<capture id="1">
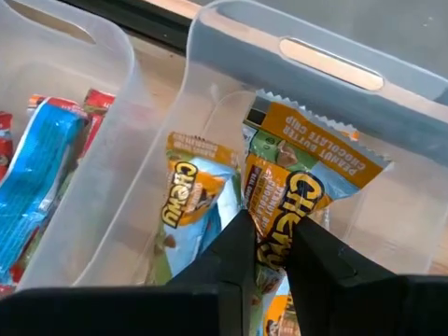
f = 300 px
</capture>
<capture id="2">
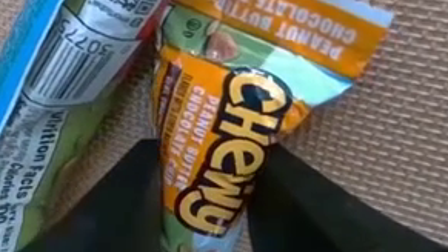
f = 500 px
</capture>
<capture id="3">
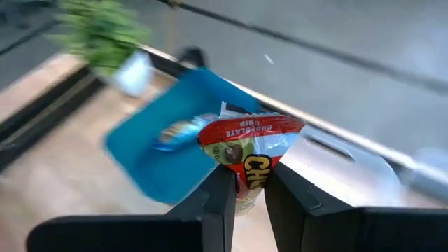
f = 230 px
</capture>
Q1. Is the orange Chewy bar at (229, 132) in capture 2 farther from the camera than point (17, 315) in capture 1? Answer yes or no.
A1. Yes.

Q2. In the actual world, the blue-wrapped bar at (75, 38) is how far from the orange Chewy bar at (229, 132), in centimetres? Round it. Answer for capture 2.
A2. 3

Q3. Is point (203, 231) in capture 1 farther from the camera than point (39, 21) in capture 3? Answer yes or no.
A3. No.

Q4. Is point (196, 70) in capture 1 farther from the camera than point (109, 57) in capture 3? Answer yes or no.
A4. No.

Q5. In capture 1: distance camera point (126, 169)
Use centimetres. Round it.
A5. 21

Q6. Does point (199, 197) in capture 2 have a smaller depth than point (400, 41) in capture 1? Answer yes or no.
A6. Yes.

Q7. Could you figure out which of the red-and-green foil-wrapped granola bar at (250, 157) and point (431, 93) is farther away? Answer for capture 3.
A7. point (431, 93)

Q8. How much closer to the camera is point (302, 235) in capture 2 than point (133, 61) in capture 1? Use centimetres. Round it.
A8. 15

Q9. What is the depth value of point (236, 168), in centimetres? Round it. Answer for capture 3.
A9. 9

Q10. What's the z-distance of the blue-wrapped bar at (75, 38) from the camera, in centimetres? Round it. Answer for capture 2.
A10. 8

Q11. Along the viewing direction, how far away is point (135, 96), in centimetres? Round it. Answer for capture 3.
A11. 42

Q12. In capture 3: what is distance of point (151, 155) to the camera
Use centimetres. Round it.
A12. 34

